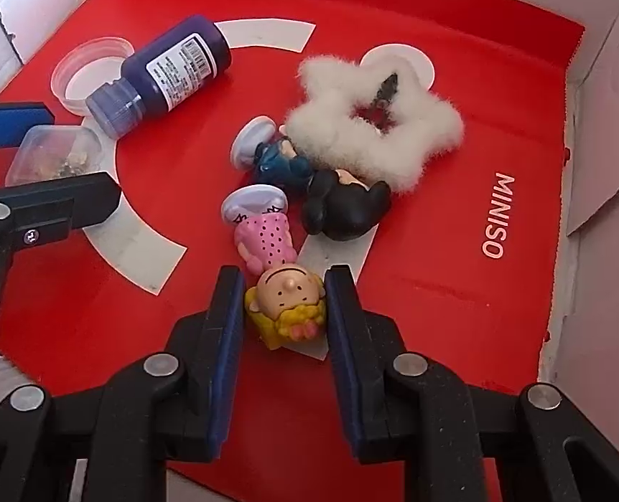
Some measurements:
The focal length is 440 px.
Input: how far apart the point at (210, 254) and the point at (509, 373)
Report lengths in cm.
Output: 10.0 centimetres
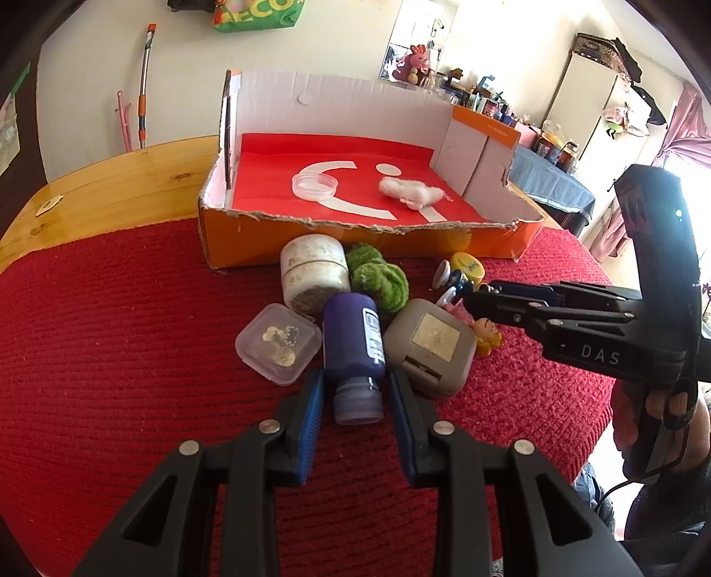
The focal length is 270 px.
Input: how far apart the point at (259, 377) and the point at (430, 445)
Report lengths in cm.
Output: 8.3 centimetres
